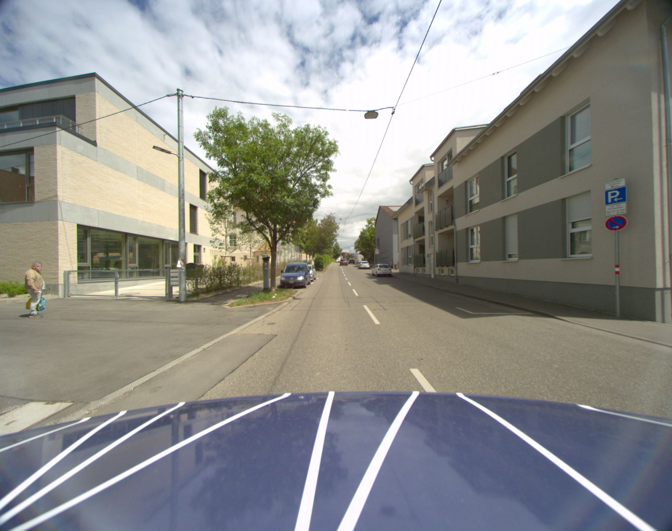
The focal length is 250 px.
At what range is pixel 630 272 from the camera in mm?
6880

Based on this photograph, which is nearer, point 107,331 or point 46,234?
point 107,331

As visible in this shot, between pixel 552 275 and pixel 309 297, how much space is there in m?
10.2

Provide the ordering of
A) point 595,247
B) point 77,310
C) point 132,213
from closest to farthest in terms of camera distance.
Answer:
point 595,247
point 77,310
point 132,213

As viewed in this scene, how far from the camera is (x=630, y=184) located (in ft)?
22.5

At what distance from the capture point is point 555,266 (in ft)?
30.3

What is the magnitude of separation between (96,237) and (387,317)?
1846 cm

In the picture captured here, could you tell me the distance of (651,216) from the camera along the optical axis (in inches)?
253

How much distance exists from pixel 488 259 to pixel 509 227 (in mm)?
2040

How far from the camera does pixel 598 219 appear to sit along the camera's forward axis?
7.64m

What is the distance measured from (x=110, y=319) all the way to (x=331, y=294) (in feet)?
30.9

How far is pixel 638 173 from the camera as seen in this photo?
671cm

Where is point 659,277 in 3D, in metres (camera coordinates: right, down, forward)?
(8.12, 0.29, 6.39)

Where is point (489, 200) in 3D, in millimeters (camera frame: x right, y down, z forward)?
(7992, -3372, 13120)

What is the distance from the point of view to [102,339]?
5.70 metres

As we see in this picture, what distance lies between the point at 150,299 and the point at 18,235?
7.60 meters

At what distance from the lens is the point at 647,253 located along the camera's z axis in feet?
21.3

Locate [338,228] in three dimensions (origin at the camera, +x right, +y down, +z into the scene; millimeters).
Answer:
(361, -6502, 43792)

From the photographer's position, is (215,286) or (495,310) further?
(215,286)

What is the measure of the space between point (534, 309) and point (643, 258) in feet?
9.56

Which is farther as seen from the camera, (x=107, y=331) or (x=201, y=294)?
(x=201, y=294)

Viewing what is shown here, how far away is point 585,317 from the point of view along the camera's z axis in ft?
24.4

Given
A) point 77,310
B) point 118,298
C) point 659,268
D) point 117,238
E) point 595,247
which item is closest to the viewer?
point 659,268
